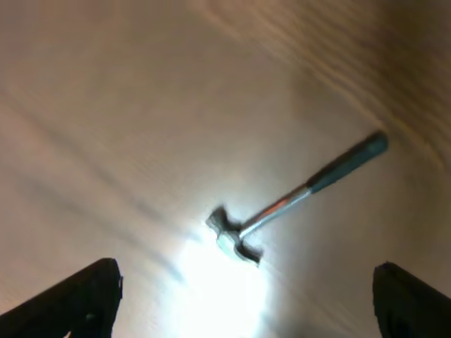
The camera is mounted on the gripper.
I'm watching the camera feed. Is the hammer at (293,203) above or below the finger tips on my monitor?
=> In the image, the hammer at (293,203) is above the finger tips.
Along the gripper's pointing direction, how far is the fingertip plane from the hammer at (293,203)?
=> I'd say 17.7 cm.
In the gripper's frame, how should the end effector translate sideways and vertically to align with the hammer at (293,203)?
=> Shift 4.3 cm to the right and 8.5 cm down.
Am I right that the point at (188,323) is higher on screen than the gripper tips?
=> No.
